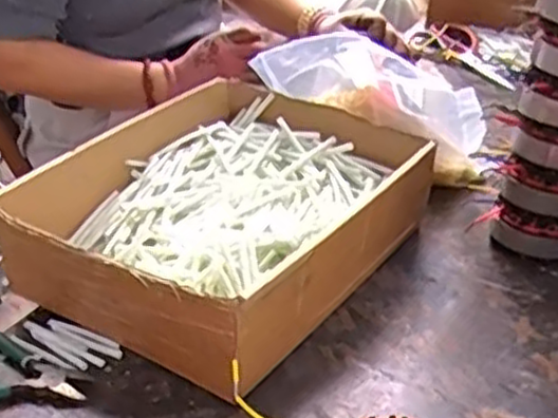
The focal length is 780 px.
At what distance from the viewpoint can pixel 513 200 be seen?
2.289ft

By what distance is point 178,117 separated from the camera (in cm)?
75.7

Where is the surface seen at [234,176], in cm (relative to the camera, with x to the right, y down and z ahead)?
(-4.1, -2.8, 72.0)

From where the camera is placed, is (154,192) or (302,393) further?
(154,192)

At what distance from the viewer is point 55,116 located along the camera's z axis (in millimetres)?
1069

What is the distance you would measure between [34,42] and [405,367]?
0.68m

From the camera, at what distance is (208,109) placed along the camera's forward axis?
0.79m

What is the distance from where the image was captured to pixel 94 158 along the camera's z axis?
0.67 m

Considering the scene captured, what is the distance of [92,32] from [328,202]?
47.8 cm

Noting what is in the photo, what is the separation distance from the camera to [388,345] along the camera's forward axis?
0.60 metres

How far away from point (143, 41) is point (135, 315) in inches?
23.90

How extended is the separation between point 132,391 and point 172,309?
3.05 inches

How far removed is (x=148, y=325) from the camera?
53.9 centimetres

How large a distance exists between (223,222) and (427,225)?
0.22 meters

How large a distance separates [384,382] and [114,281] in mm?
207

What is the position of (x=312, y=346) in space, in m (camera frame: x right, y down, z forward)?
(0.026, 0.107, 0.600)

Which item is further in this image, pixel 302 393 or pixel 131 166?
pixel 131 166

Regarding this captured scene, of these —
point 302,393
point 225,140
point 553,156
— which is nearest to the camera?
point 302,393

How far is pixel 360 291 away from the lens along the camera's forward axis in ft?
2.16

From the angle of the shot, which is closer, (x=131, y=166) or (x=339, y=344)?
(x=339, y=344)

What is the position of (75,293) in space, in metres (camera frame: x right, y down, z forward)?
(-0.155, 0.065, 0.587)

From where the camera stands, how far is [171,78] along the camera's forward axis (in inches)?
39.79

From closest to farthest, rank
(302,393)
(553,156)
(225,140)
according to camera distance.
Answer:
(302,393) < (553,156) < (225,140)
